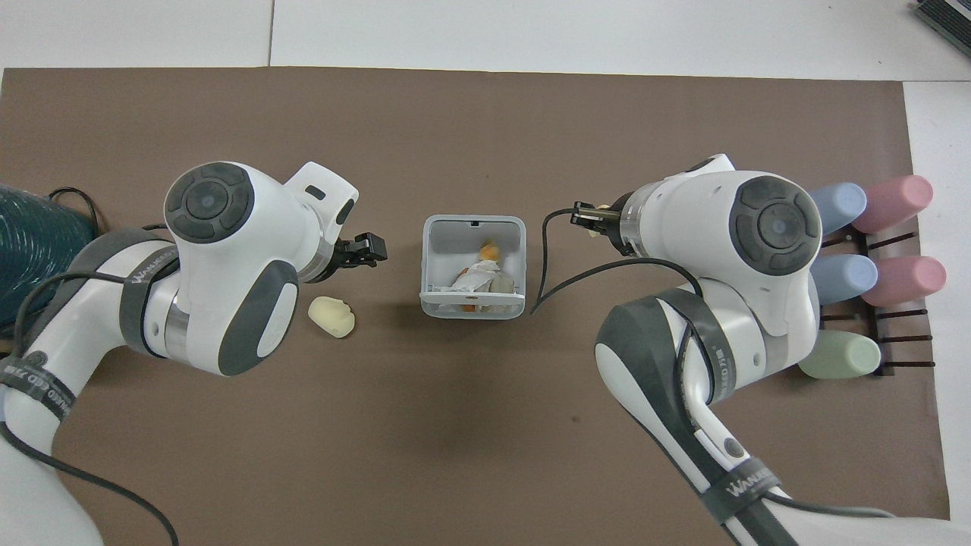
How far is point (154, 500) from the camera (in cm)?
81.9
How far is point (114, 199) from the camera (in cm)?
89.2
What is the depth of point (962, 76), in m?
0.93
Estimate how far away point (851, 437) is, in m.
0.85
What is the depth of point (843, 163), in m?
0.91
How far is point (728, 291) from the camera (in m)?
0.41
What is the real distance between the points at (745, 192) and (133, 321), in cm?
49.0
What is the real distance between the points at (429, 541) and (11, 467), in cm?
60.2
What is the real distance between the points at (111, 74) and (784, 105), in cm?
120.4
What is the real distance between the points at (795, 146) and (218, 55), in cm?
104.4
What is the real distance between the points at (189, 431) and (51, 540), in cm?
55.0
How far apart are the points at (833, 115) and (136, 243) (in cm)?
107.2
